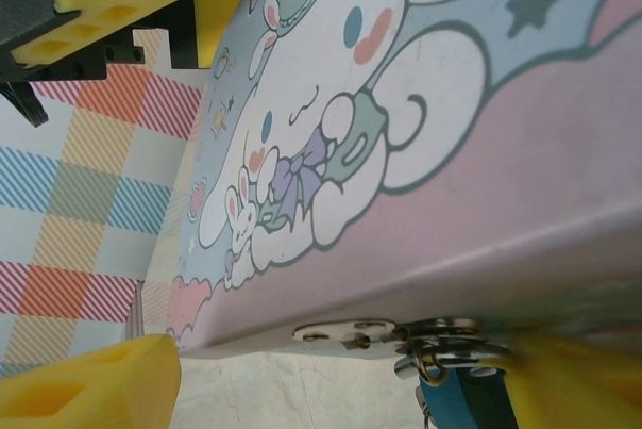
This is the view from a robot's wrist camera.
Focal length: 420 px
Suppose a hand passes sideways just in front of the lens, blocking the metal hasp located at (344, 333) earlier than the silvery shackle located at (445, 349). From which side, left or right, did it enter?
Left.
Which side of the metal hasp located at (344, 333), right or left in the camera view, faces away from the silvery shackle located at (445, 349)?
Left.
